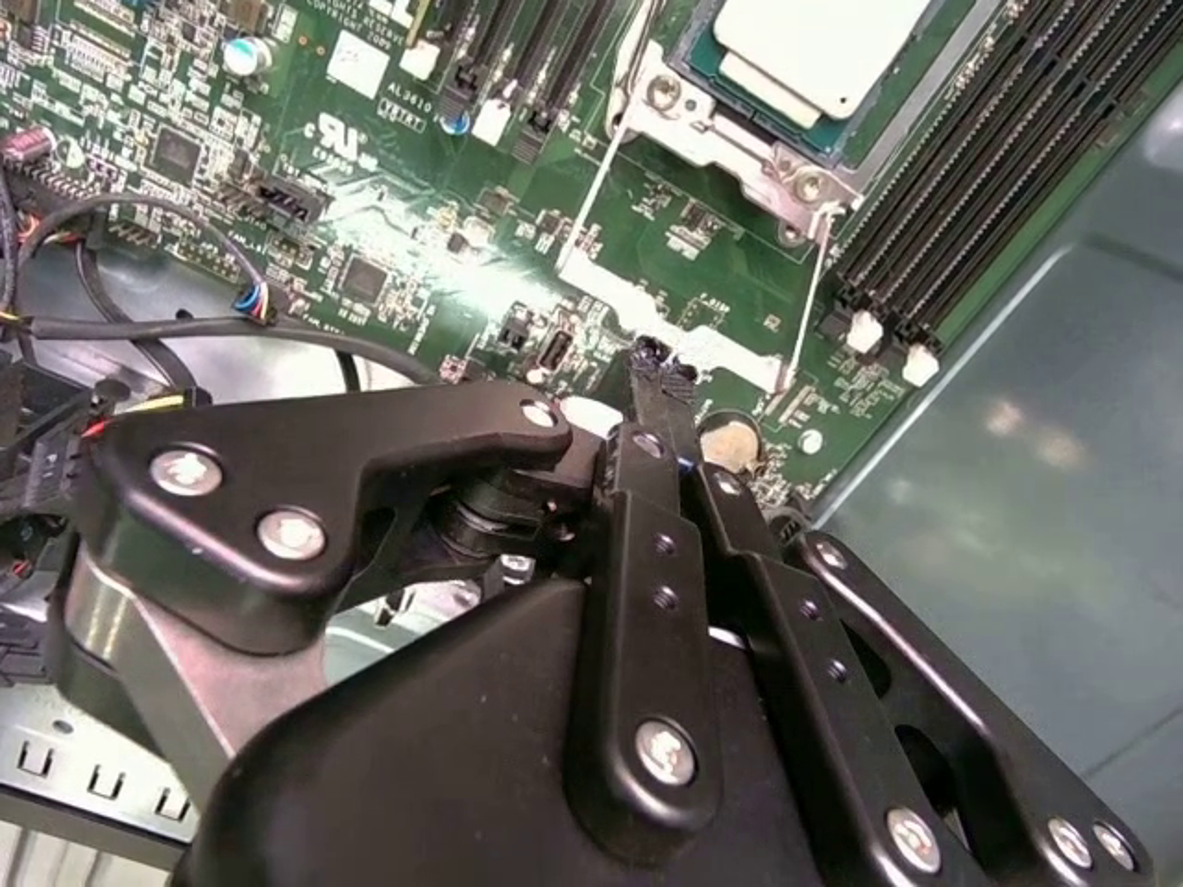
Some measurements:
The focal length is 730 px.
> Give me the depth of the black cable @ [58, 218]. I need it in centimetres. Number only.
19.5
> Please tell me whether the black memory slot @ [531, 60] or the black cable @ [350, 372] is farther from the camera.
black cable
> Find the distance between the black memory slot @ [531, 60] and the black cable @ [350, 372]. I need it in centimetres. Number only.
10.8
